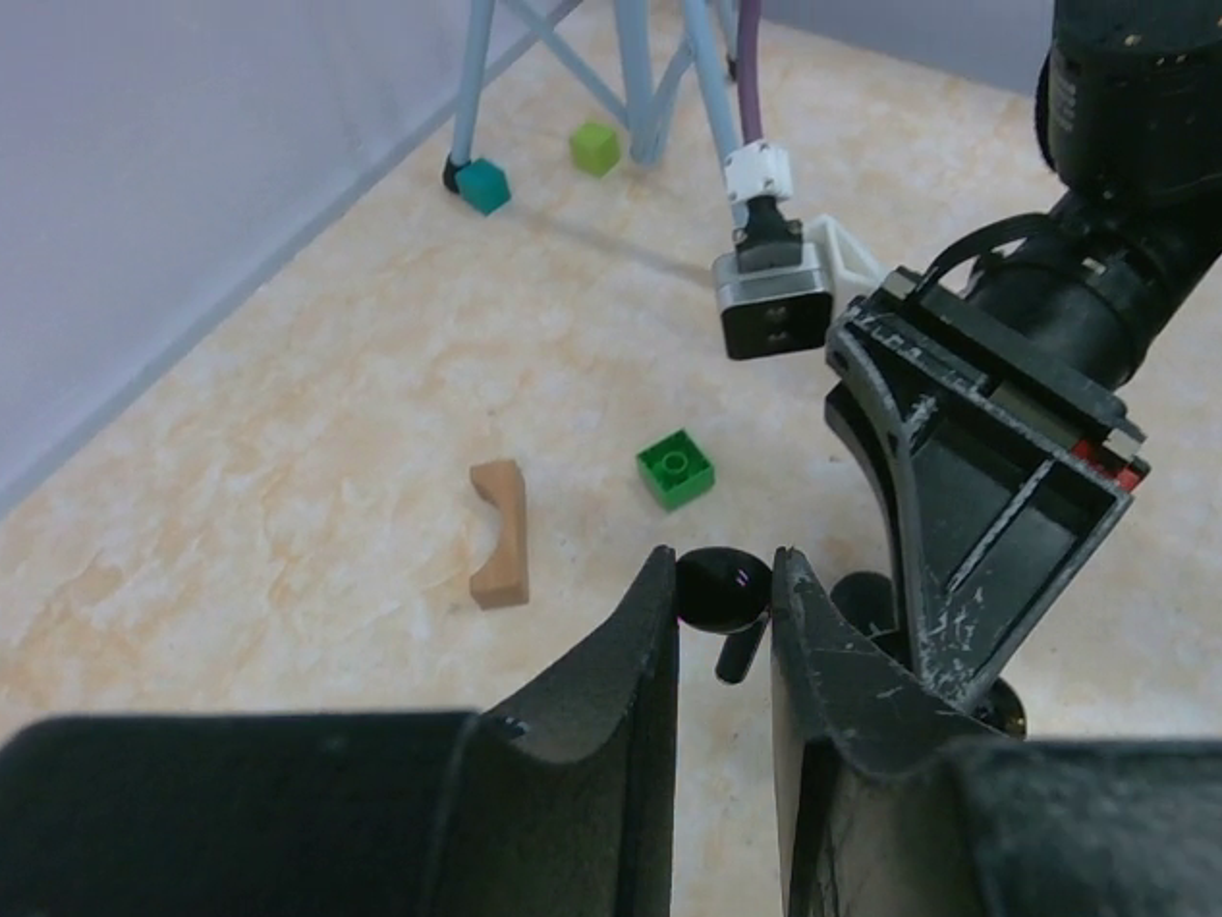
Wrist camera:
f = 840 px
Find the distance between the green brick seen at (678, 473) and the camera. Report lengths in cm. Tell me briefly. Roughly 45.3 centimetres.
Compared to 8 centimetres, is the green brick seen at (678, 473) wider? no
